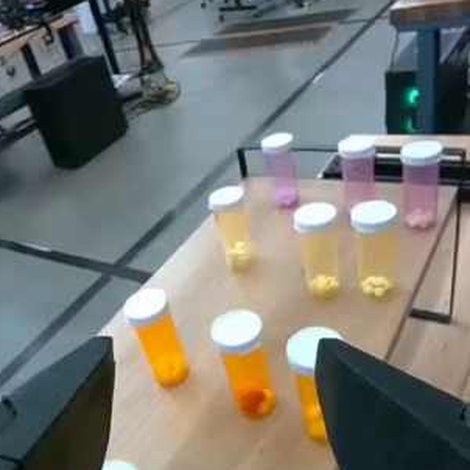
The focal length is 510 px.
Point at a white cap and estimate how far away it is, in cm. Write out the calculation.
Pixel: (235, 327)
Edges: (210, 332), (260, 332)
Size in pixels = 260 - 210 = 50 px
Actual size ≈ 2.5 cm
Distance from the camera = focal length · actual size / size in pixels = 510 · 2.5 / 50 = 25.5 cm
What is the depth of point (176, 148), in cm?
308.8
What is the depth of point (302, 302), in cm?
34.1
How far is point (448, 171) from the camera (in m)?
0.659
